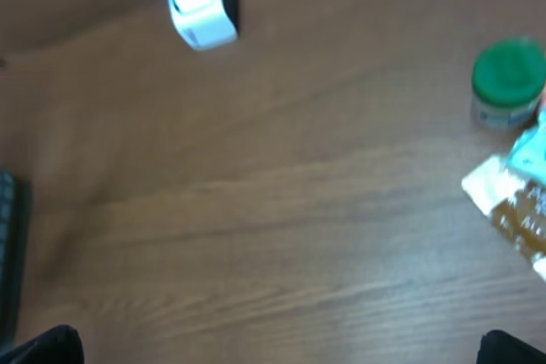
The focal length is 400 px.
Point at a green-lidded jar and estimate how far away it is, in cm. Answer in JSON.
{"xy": [511, 64], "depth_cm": 37.8}
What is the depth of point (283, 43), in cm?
59.6
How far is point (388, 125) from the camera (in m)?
0.503
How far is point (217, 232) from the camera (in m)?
0.572
